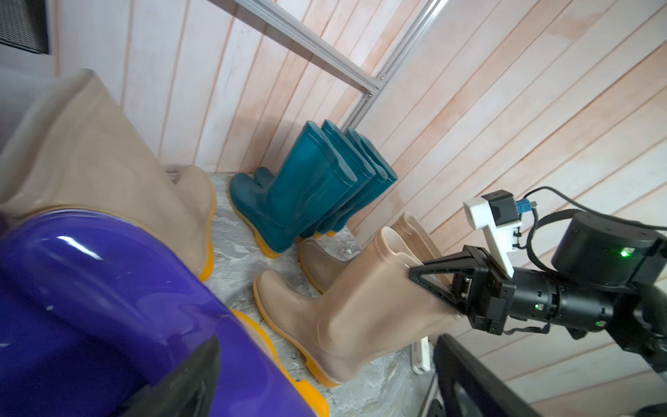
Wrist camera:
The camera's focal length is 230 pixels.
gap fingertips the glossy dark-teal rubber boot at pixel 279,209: 16.7 inches.
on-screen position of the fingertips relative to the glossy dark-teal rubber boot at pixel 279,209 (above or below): Below.
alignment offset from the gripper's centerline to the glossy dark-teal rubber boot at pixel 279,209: 4.1 inches to the left, then 5.2 inches down.
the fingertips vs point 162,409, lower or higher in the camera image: Higher.
